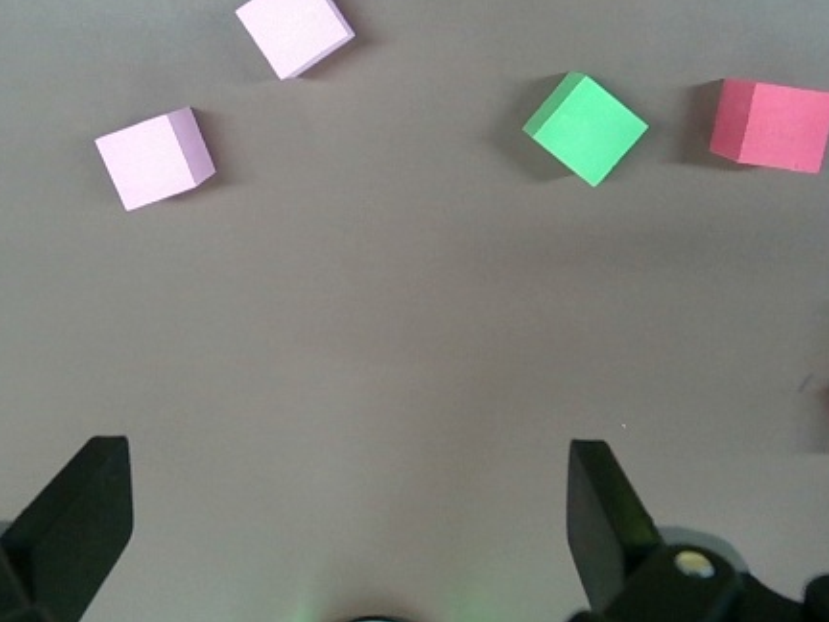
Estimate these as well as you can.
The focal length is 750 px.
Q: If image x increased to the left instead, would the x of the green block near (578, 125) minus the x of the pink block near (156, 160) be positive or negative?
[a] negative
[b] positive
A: [a] negative
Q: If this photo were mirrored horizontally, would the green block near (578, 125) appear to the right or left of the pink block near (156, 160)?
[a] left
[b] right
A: [a] left
